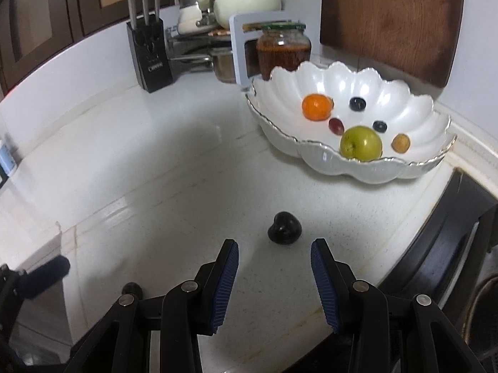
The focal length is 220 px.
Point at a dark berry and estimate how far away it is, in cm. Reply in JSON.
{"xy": [357, 104], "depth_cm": 33.5}
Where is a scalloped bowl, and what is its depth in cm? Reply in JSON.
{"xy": [274, 101], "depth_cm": 31.8}
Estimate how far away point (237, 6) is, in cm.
35.2
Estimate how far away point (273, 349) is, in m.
0.129
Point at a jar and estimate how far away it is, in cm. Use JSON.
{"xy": [284, 46], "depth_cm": 32.8}
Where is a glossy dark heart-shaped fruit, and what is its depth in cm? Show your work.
Location: (286, 228)
Endpoints: (278, 243), (293, 215)
Apparent size = √((293 - 278)² + (243 - 215)²) = 32 px
Physical size ≈ 2.7 cm
Distance from the camera = focal length × physical size / apparent size = 220 × 2.7 / 32 = 18.6 cm
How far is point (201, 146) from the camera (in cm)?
30.6
